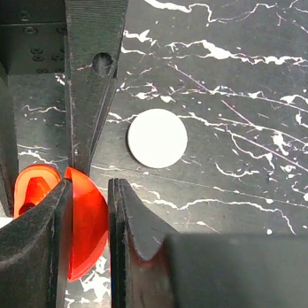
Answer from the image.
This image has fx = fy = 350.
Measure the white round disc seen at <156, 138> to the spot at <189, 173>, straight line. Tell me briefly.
Estimated: 0.044 m.
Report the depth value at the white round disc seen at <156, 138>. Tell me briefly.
The depth is 0.293 m.
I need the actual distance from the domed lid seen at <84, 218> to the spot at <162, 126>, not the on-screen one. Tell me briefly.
Roughly 0.169 m.
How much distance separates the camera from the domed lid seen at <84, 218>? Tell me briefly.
0.136 m from the camera.
